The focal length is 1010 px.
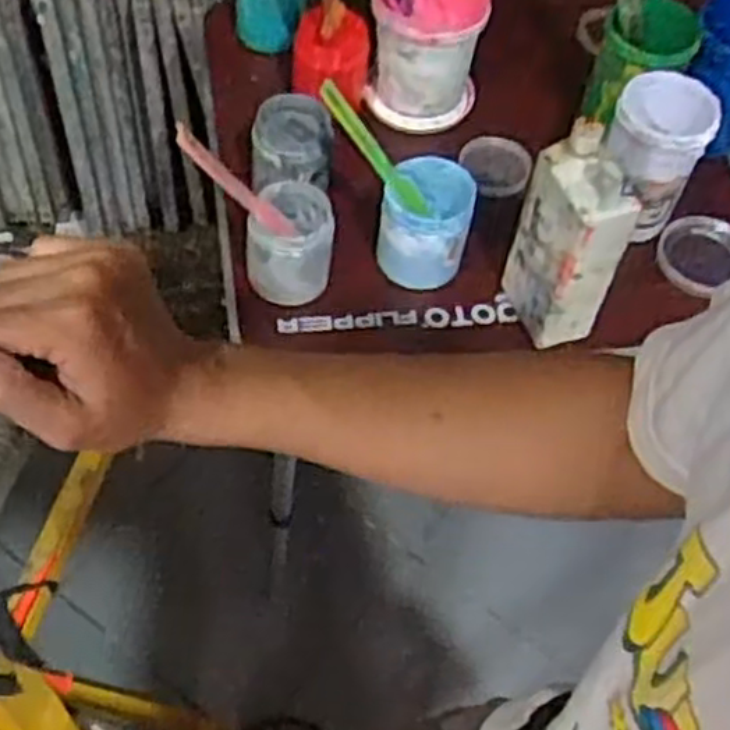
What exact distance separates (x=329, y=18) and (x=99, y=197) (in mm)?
819

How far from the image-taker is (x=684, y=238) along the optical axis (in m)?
1.11

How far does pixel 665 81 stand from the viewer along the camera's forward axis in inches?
41.08

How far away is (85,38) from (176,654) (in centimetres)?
90.4

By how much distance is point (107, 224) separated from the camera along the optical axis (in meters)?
1.87

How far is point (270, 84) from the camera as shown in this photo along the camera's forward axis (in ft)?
4.09

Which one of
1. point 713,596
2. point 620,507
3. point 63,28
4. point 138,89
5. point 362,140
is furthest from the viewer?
point 138,89

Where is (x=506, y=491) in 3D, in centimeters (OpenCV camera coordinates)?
(7.2, 6.4, 51.5)

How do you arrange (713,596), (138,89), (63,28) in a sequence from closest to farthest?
1. (713,596)
2. (63,28)
3. (138,89)

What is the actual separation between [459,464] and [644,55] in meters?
0.69

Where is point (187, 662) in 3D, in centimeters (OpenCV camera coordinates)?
(-26.6, 44.5, 148.4)

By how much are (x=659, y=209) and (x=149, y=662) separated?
0.95 meters

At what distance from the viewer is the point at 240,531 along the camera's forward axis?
4.953 feet

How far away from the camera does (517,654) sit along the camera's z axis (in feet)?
5.15

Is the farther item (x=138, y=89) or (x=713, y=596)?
(x=138, y=89)

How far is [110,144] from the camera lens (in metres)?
1.66

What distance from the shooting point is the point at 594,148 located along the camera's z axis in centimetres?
88.4

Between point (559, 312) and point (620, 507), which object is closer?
point (620, 507)

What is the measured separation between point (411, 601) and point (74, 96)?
926 mm

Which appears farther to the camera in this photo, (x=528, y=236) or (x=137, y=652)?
(x=137, y=652)

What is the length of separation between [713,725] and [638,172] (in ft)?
2.64

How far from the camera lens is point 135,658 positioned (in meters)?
1.47

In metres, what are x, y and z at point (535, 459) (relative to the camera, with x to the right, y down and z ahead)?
(0.085, 0.047, 0.511)
